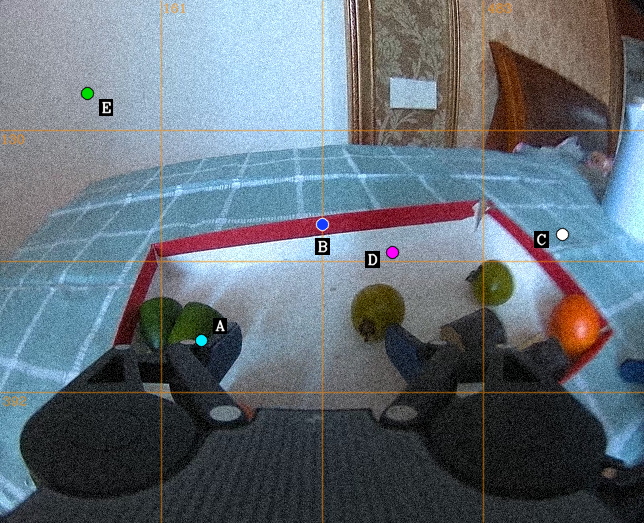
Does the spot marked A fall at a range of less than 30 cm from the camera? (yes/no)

yes

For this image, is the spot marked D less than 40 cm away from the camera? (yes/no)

yes

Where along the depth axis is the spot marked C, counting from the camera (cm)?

28.4 cm

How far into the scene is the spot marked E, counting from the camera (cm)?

51.4 cm

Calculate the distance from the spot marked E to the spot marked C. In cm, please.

100.1 cm

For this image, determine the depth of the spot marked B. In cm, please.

25.1 cm

